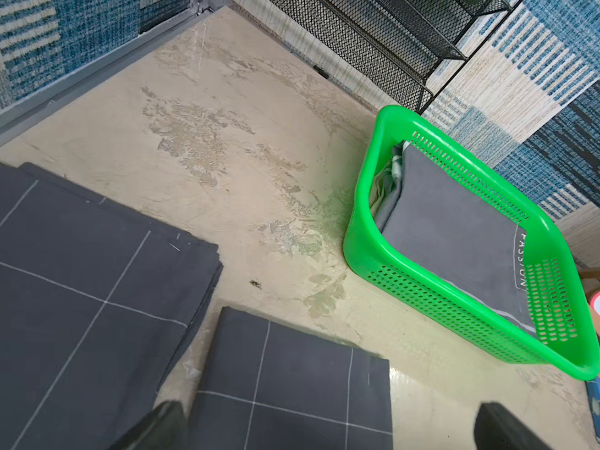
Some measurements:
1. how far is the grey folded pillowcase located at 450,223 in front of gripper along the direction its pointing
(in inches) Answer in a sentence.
The axial distance from the jaws to the grey folded pillowcase located at 450,223 is 12.8 in.
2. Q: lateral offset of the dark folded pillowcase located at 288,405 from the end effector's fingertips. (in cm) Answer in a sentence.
The lateral move that lines the hand up with the dark folded pillowcase located at 288,405 is 4.1 cm to the left.
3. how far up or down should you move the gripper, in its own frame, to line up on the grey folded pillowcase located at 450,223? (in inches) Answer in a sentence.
For the arm to point straight at the grey folded pillowcase located at 450,223, its up/down shift in the end effector's frame is 3.1 in down.
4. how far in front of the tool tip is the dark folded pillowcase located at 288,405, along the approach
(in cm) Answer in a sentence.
The approach-axis offset between the TCP and the dark folded pillowcase located at 288,405 is 11.7 cm.
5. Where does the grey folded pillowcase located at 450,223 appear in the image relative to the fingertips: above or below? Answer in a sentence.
The grey folded pillowcase located at 450,223 appears above the fingertips in the image.
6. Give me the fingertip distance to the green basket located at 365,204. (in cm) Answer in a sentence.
The green basket located at 365,204 is located 23.0 cm from the end effector's fingertips.
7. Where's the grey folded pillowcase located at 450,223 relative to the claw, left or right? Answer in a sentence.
To line up with the grey folded pillowcase located at 450,223, the gripper must shift right.
